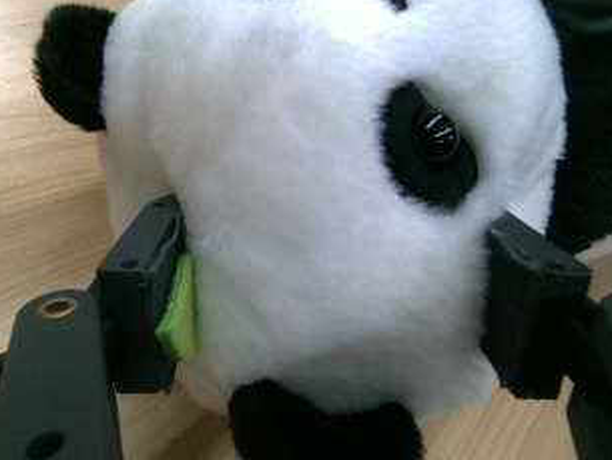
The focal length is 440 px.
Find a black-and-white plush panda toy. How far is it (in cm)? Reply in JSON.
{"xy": [338, 107], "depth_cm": 8.5}
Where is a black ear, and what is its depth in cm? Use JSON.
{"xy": [69, 47], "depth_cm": 11.2}
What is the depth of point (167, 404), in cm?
12.1
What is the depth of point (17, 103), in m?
0.17
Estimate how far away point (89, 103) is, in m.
0.12
